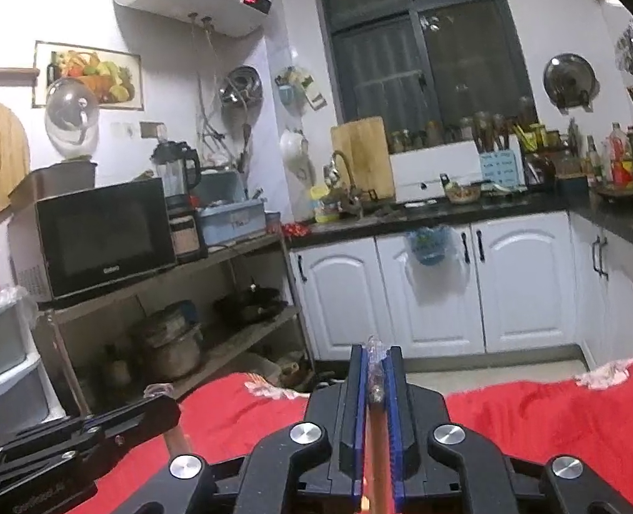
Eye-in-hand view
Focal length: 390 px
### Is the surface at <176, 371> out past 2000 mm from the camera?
no

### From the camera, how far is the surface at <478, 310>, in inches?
about 58.9 in

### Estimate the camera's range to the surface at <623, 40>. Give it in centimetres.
about 117.7 cm

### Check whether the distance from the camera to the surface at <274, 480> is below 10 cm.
yes

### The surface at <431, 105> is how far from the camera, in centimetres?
about 202.0 cm

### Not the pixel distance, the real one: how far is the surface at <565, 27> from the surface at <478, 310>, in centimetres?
about 160.2 cm

